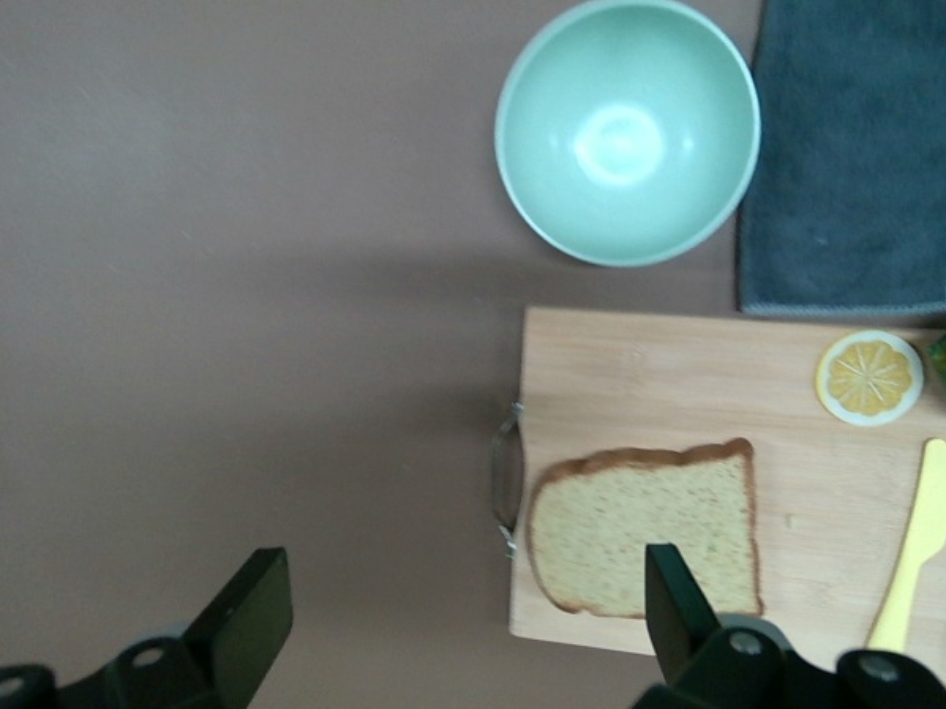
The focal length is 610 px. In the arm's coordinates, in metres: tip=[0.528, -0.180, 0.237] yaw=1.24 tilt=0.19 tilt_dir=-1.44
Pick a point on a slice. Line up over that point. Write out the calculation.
Slice: at (640, 531)
Going straight down, the gripper lands at: (549, 355)
Error right in the picture: about 0.059 m
Error up in the picture: about -0.110 m
Picture right, in the arm's axes = (cos(yaw), sin(yaw)) = (cos(1.24), sin(1.24)) = (0.325, 0.946)
Picture up, in the arm's axes = (-sin(yaw), cos(yaw)) = (-0.946, 0.325)
Move = error right * picture right + error up * picture up = 0.059 * (0.325, 0.946) + (-0.110) * (-0.946, 0.325) = (0.123, 0.020) m
New position = tip + move = (0.528, -0.180) + (0.123, 0.020) = (0.651, -0.160) m
Length of the move = sqrt(0.123^2 + 0.020^2) = 0.125 m
Lined up to begin with (within 0.02 m)? 0.125 >= 0.02, so no
